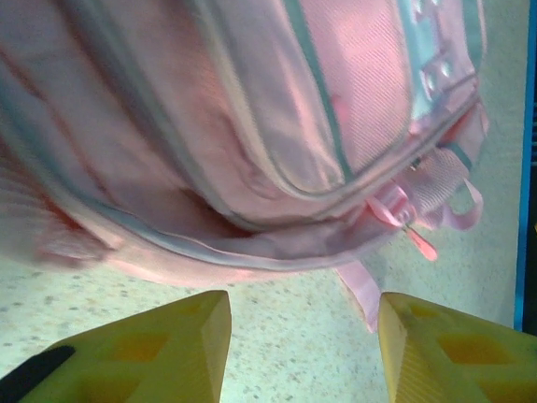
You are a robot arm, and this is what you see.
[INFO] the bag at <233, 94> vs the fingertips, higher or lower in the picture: higher
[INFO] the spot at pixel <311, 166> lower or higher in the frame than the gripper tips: higher
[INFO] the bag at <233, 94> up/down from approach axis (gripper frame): 34 mm up
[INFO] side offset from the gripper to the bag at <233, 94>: 31 mm to the left
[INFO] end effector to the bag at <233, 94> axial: 84 mm
